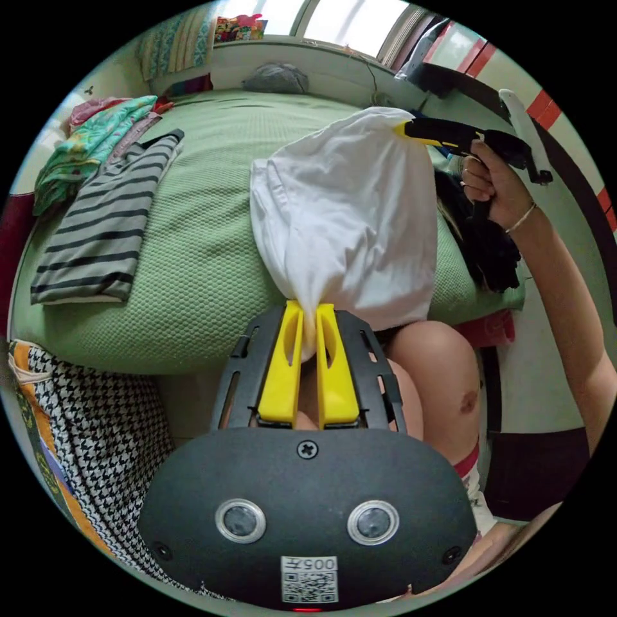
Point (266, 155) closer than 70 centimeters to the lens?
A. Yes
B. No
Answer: A
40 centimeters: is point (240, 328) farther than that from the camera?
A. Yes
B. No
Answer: B
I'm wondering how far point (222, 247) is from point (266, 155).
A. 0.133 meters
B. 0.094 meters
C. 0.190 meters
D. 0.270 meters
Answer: D
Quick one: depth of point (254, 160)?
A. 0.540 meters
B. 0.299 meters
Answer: B
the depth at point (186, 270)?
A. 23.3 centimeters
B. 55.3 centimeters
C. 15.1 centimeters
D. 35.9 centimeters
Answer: A
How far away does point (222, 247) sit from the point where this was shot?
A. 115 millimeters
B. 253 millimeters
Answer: B
